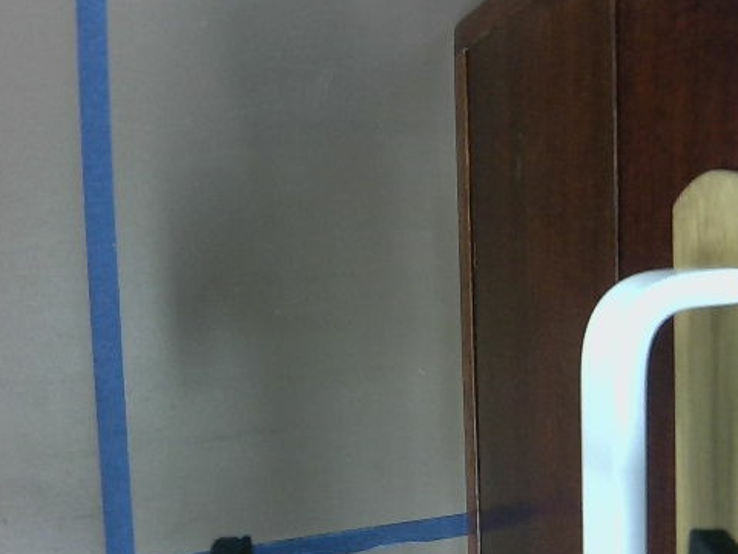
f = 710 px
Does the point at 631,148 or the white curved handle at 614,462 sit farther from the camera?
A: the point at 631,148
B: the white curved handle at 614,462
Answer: A
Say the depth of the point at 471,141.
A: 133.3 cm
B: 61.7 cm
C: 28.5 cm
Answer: C
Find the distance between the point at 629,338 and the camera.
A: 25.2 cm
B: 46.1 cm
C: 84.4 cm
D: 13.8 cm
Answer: D
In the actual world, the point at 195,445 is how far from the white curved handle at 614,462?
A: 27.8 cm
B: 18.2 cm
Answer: B
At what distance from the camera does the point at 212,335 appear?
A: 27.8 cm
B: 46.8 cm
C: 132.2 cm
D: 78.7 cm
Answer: A
